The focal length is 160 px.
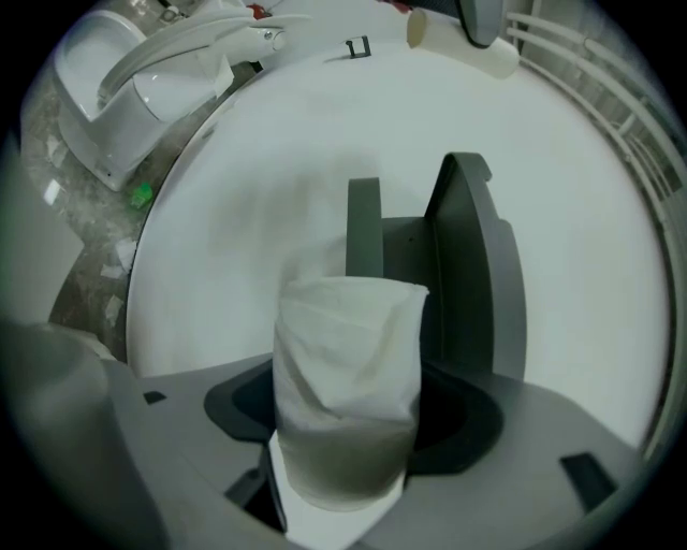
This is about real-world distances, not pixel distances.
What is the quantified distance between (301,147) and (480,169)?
0.272 metres

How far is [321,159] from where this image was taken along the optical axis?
0.218 metres

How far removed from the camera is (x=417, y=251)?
162 mm

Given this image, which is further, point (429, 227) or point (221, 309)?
point (221, 309)

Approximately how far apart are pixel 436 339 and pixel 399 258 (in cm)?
9.3

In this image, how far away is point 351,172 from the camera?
0.205 metres

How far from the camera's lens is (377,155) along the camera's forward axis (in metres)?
0.203

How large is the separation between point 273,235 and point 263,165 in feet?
0.493

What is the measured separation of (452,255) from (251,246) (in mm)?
246

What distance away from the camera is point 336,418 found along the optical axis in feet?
0.174

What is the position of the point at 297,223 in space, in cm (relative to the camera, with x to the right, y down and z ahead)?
(-6.4, -6.7, 20.7)

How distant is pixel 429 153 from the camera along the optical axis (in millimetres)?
189

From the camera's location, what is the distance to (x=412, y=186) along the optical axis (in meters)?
0.185

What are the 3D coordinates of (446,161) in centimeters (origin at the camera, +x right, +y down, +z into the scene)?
(7.2, -8.0, 9.1)

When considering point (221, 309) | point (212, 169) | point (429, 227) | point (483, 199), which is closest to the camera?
point (483, 199)

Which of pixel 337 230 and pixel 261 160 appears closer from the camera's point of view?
pixel 337 230

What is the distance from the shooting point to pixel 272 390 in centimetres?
6.4

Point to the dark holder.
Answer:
(461, 280)
